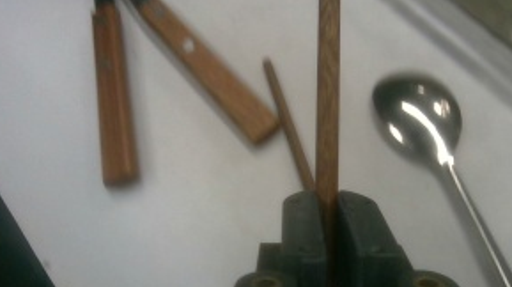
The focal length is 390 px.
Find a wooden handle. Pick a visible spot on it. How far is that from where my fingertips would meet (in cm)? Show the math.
Where the fingertips would meet: pixel (322, 217), depth ~ 11.2 cm
Wooden handle: pixel (116, 124), depth ~ 17.4 cm
Ahead = object depth - fingertip depth = 17.4 - 11.2 = 6.2 cm
Right of the fingertips ~ -8.9 cm
Down from the fingertips ~ -3.8 cm
Total distance = sqrt(ahead**2 + right**2 + down**2) = sqrt(6.2**2 + (-8.9)**2 + (-3.8)**2) = 11.5 cm
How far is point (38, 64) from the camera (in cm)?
20.1
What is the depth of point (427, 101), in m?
0.18
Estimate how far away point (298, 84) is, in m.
0.19
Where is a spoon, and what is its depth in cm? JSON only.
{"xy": [415, 103], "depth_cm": 18.5}
